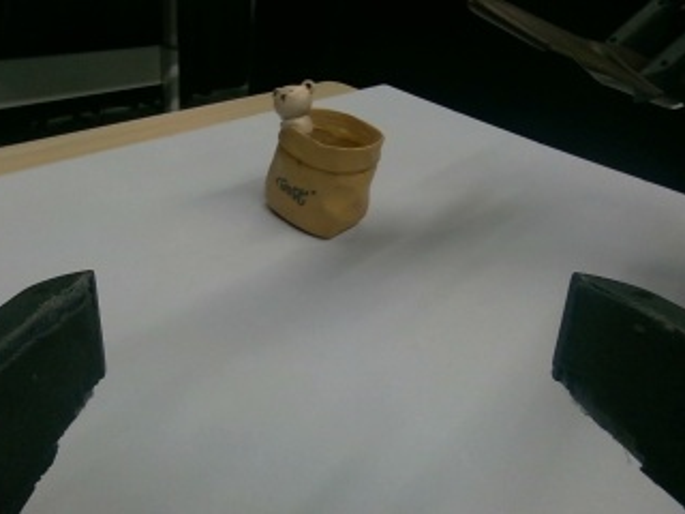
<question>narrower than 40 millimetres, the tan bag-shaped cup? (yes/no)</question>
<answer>No</answer>
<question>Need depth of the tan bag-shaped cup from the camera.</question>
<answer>325 millimetres</answer>
